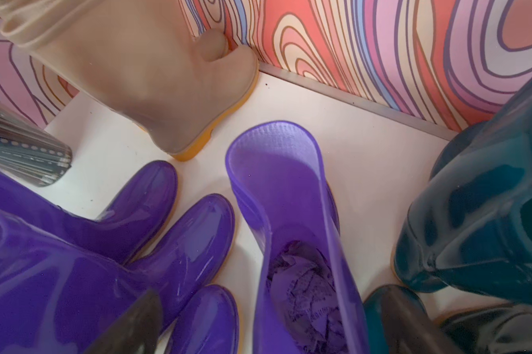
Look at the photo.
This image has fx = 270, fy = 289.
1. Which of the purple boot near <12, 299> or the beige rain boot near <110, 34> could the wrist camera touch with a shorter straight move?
the purple boot
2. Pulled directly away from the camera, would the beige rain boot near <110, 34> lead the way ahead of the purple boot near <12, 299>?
yes
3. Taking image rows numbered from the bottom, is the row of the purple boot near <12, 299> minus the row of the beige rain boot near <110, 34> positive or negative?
negative
